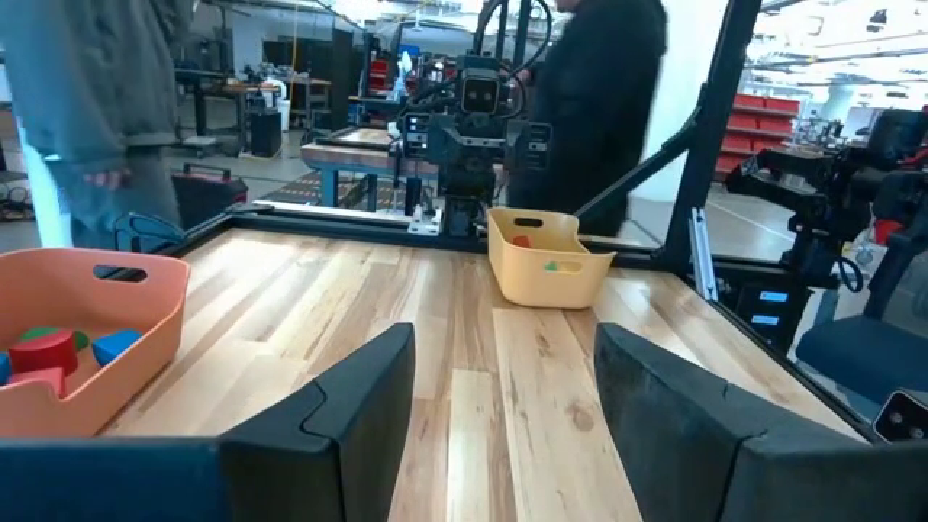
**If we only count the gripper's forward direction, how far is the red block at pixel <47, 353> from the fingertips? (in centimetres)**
20 centimeters

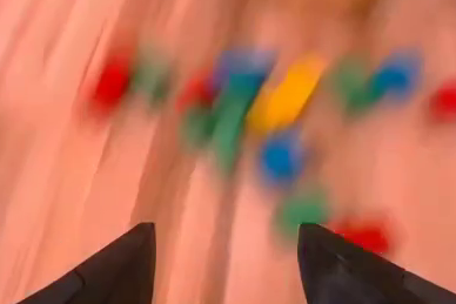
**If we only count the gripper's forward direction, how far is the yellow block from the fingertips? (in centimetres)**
25 centimeters

